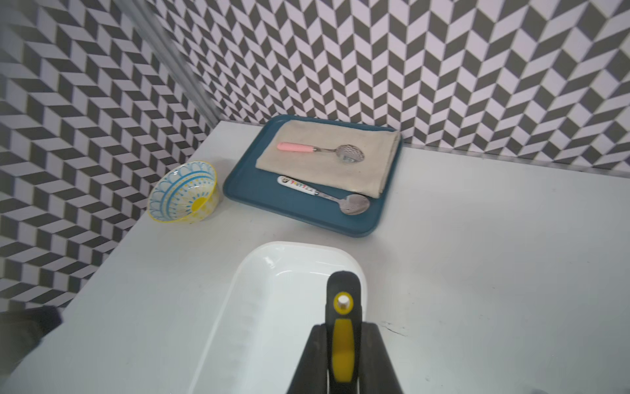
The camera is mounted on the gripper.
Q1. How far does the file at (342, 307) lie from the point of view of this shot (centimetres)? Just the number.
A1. 8.1

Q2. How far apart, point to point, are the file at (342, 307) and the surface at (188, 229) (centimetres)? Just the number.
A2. 40.3

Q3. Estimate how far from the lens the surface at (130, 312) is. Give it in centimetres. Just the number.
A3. 33.8

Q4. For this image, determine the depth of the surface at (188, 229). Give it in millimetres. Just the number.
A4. 395

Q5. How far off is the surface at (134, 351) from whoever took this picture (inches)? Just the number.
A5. 12.2

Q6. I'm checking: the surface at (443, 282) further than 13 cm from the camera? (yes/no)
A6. Yes

